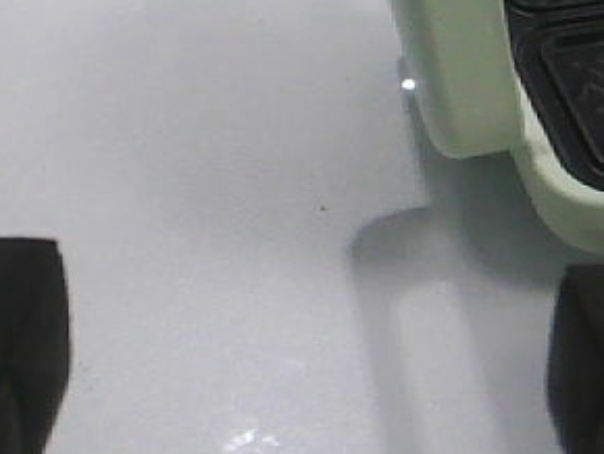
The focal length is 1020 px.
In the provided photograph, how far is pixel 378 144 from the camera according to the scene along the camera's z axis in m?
0.506

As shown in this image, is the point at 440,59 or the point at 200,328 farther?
the point at 200,328

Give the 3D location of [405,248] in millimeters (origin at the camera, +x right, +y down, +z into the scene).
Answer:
(45, 9, 452)

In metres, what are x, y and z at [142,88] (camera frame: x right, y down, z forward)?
(-0.089, -0.077, 0.568)

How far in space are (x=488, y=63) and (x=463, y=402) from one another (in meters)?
0.134

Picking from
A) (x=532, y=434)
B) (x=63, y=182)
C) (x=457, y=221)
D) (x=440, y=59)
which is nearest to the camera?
(x=440, y=59)

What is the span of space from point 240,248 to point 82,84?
17.4cm

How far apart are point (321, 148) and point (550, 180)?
15.2 centimetres

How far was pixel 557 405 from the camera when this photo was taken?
113 millimetres

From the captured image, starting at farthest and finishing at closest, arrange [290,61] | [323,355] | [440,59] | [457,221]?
[290,61] → [457,221] → [323,355] → [440,59]

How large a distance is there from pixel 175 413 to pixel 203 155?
155mm

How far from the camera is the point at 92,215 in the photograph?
0.495 metres

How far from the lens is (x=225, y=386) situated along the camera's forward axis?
1.354ft

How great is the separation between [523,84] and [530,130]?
0.035m

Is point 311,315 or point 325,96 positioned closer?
point 311,315

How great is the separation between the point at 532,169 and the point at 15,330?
1.055 ft

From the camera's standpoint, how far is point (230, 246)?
467 millimetres

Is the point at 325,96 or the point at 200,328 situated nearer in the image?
the point at 200,328

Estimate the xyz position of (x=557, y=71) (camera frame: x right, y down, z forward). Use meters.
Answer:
(0.111, -0.067, 0.440)

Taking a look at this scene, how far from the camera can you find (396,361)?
1.347 feet

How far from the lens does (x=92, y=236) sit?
1.589 feet

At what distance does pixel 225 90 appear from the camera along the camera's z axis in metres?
0.557

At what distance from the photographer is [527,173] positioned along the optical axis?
15.79 inches
